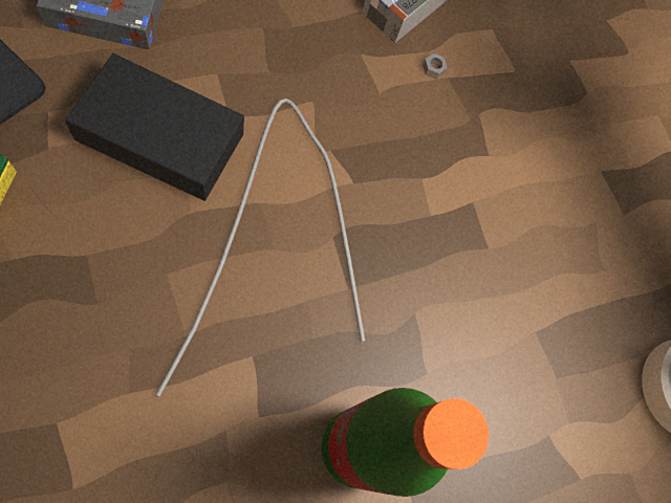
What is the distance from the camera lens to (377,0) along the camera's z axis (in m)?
0.594

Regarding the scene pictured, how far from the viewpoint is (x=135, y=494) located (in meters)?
0.467

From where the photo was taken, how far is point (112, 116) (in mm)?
516

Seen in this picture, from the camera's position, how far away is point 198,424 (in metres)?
0.488

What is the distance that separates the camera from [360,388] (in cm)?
51.3

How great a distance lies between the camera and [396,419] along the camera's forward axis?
335 mm

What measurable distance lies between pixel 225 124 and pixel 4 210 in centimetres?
18.2

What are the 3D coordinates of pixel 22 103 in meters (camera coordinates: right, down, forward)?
(-0.251, -0.120, 0.537)

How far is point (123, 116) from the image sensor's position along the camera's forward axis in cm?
51.7

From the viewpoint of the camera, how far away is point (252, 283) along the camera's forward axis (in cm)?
52.7

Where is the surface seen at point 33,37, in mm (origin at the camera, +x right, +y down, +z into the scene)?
(-256, -182, 565)

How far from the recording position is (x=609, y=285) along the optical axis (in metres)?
0.574

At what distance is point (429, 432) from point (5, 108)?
0.439 metres

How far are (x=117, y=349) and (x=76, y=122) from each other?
0.177 meters

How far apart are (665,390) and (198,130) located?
433 millimetres

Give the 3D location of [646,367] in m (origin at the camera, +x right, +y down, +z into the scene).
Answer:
(0.269, 0.100, 0.546)
